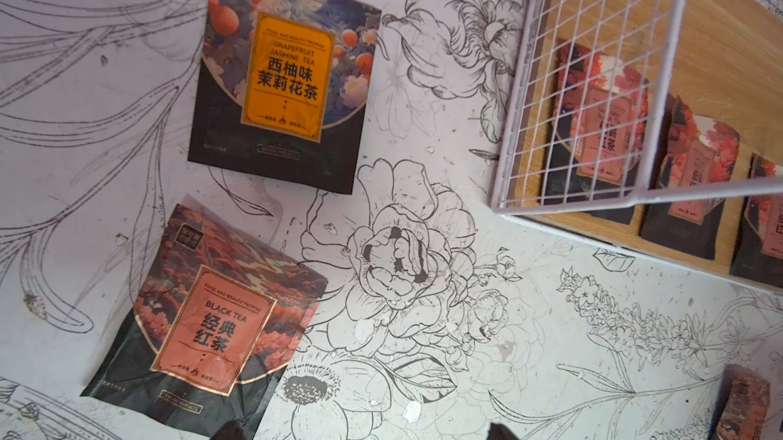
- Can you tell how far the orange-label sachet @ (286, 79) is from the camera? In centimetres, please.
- 15.7 cm
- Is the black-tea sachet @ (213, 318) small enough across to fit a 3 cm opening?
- no
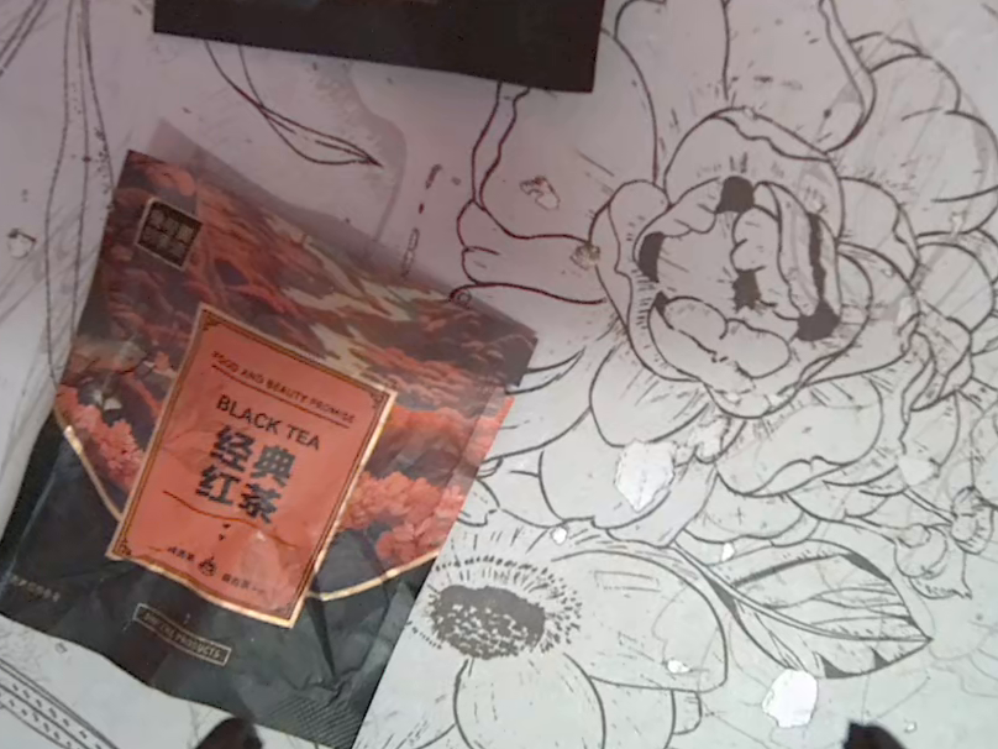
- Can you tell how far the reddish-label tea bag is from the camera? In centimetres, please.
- 15.2 cm
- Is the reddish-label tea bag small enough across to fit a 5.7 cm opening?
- no
